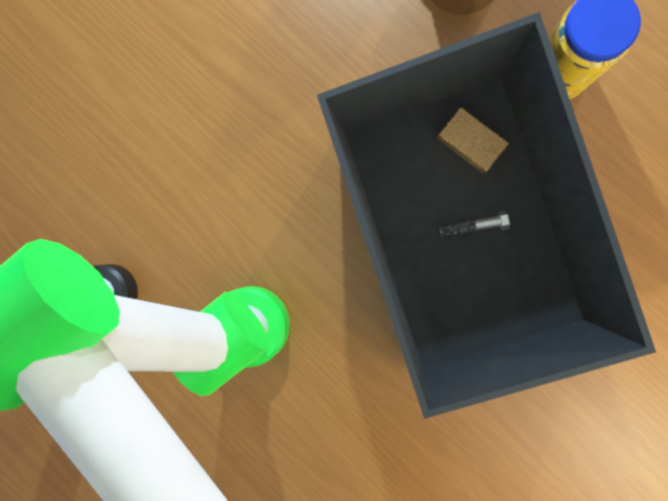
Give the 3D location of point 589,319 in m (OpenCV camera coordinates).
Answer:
(0.277, 0.075, 0.609)

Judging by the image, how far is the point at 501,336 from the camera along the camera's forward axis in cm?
64.3

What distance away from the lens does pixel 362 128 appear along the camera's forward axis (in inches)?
25.94

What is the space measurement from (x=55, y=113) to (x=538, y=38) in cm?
57.5

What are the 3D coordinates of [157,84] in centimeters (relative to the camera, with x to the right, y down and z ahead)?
(-21.8, -20.5, 69.3)

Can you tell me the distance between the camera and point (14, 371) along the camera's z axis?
1.017 feet

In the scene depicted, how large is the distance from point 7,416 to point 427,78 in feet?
2.179

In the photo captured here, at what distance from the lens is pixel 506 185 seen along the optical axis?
639 mm

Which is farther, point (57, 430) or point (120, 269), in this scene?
point (120, 269)

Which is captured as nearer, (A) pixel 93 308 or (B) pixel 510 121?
(A) pixel 93 308

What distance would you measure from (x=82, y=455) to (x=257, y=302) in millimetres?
338

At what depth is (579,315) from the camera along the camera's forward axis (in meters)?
0.632

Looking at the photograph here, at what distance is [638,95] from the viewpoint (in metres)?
0.623

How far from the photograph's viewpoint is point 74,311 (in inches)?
12.38

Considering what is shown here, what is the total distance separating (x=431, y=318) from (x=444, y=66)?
0.284m

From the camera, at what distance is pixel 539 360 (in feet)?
1.737

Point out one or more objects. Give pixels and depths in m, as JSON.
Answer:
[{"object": "box", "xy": [472, 140], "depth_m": 0.619}, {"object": "bolt", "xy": [478, 224], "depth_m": 0.629}, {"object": "jar", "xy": [593, 40], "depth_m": 0.488}]

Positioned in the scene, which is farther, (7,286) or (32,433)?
(32,433)
